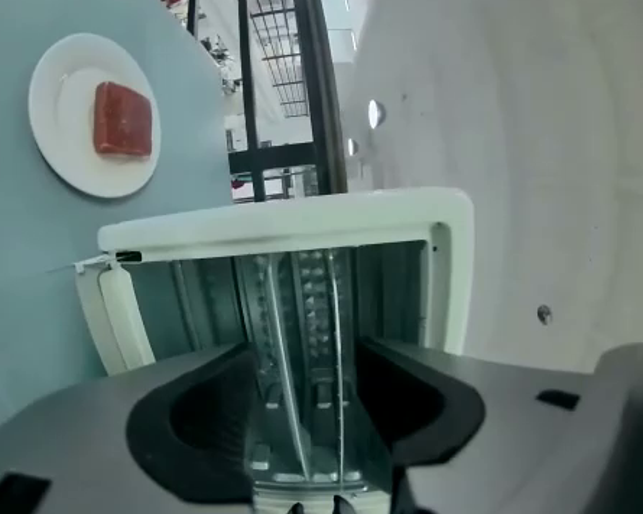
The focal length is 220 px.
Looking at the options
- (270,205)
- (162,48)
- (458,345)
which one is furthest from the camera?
(162,48)

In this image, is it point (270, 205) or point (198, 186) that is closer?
point (270, 205)

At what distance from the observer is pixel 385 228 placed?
116 millimetres

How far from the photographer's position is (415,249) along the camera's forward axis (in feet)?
0.454

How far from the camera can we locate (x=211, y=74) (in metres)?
0.306

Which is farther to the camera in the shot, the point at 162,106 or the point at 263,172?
the point at 263,172

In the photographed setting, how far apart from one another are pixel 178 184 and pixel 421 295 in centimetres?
29.1

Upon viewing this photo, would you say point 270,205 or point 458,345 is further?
point 458,345

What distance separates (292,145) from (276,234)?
1.602 ft

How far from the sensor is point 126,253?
0.389 feet

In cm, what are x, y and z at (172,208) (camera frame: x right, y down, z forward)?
(-18.0, -5.6, 22.5)

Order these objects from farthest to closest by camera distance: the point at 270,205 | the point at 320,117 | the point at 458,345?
the point at 320,117
the point at 458,345
the point at 270,205

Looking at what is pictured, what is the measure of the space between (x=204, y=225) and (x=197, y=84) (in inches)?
13.27

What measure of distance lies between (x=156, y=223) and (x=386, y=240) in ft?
0.441

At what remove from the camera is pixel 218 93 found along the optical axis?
346 millimetres

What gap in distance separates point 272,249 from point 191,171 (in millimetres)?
246

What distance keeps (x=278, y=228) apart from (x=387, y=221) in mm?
58

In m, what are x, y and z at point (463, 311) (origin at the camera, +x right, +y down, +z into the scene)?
(0.089, 0.035, 0.125)

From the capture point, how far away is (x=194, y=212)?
11.2 centimetres

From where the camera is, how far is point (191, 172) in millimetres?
265

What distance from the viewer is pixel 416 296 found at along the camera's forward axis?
0.140 metres

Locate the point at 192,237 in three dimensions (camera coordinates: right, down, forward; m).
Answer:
(-0.072, -0.010, 0.110)

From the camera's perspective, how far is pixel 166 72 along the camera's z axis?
0.599 ft
